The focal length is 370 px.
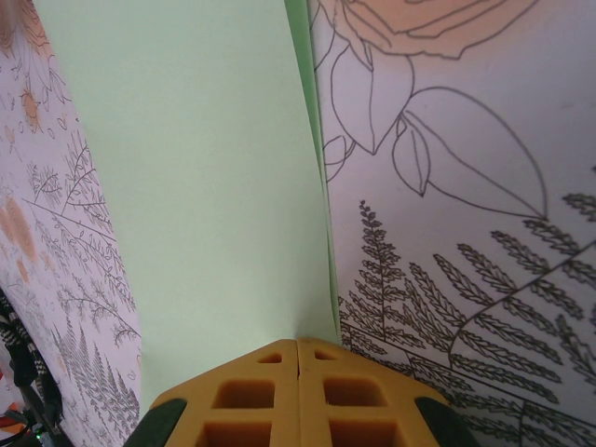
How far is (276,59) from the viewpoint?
70 mm

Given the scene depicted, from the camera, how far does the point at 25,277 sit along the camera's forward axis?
284 mm

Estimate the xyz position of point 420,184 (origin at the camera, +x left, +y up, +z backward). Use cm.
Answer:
(-2.0, 0.6, -6.0)

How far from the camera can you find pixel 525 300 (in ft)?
0.18

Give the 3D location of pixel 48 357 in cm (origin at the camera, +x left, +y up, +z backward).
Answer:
(22.4, -12.0, -32.5)

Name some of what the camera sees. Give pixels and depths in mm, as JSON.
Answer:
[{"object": "paper", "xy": [196, 186], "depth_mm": 99}]

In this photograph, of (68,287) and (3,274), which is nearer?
(68,287)

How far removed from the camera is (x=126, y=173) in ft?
0.40

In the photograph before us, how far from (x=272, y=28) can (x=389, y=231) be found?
0.04 metres

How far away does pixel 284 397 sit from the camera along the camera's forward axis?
0.06 metres

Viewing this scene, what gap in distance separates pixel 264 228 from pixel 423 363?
0.145 feet

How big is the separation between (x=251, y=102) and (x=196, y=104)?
19mm

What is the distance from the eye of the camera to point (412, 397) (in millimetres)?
64

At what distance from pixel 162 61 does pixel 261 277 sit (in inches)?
2.35

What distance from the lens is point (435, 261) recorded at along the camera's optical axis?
0.06 m

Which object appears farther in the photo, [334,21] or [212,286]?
[212,286]

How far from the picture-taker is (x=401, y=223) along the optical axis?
2.54 inches
